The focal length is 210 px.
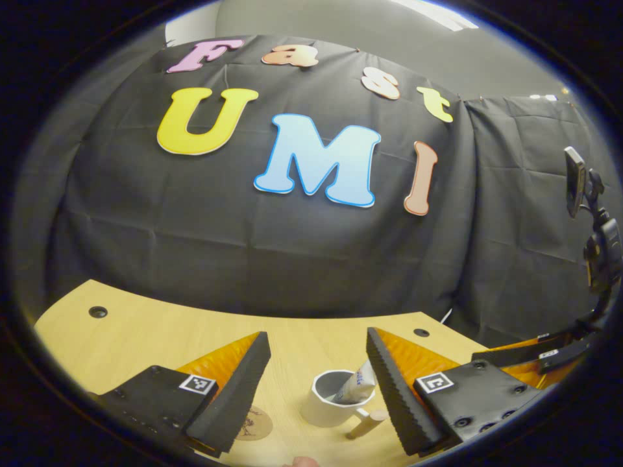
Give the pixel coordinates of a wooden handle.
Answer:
[365, 425]

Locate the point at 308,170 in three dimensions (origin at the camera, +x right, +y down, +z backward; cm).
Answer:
(-1.1, -24.1, -67.4)

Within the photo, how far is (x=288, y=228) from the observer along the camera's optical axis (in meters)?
0.677

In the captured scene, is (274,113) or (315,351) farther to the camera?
(274,113)

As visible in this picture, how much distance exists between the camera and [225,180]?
0.612m

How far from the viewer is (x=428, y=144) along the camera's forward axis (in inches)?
31.10

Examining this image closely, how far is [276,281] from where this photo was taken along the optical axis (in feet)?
2.241

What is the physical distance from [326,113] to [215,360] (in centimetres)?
83.6

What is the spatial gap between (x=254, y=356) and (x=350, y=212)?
669 mm

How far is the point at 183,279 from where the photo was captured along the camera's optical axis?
59.9cm

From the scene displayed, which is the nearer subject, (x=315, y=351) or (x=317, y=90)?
(x=315, y=351)

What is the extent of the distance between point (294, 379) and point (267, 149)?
2.407 feet

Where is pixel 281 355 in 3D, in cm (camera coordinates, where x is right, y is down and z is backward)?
(-7.2, 32.2, -40.2)

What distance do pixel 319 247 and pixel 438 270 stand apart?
626 mm

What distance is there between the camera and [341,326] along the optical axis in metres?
0.601

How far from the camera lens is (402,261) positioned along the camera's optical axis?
0.798 metres

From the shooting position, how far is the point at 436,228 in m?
0.829

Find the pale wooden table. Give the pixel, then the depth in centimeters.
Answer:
(163, 331), 33.7 centimeters

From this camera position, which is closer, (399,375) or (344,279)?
(399,375)
